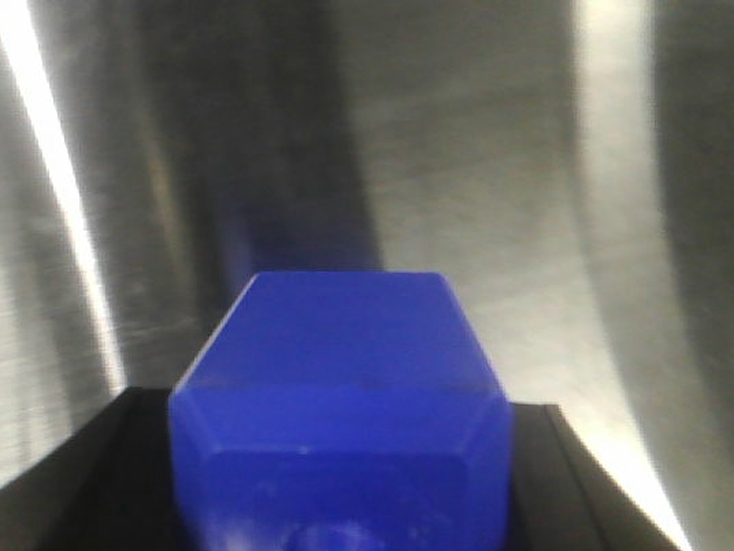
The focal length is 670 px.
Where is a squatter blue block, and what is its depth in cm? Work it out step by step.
Position in the image: (341, 414)
Edge pixels: (174, 465), (508, 465)
Apparent span = 508 - 174 = 334 px
Actual span ≈ 4.0 cm
Depth = focal length · actual span / apparent span = 670 · 4.0 / 334 = 8.0 cm
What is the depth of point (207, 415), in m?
0.08
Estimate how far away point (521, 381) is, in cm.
20.5
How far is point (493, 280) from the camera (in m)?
0.20
